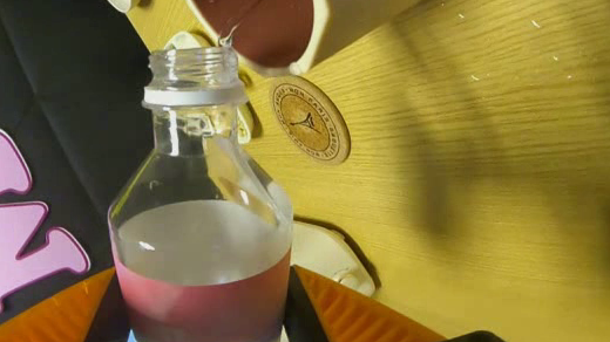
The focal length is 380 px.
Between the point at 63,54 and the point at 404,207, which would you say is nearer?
the point at 404,207

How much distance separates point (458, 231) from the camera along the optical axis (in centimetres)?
30.1

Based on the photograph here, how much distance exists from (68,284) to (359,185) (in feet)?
1.942

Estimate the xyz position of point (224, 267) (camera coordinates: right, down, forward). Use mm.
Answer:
(-21, 32, 104)

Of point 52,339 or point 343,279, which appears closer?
point 52,339

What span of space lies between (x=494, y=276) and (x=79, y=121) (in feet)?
2.328

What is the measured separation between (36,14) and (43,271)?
61.6cm

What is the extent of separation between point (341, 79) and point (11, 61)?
69.2 cm

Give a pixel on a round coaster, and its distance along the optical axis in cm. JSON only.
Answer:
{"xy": [310, 118], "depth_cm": 35.2}

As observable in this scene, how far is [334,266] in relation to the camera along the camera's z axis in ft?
1.322

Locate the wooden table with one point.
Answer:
(566, 67)

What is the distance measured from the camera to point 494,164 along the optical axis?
0.755ft

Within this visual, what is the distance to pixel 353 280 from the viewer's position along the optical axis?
0.411m

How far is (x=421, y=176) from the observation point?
29.3cm

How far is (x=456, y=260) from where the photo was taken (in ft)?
1.065

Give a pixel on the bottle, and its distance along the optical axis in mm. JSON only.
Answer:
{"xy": [202, 231], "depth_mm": 103}

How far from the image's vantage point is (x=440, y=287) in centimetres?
37.2

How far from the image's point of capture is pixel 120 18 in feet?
2.185

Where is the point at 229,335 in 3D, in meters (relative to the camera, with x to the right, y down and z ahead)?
(-0.021, 0.062, 0.113)

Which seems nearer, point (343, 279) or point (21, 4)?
point (343, 279)
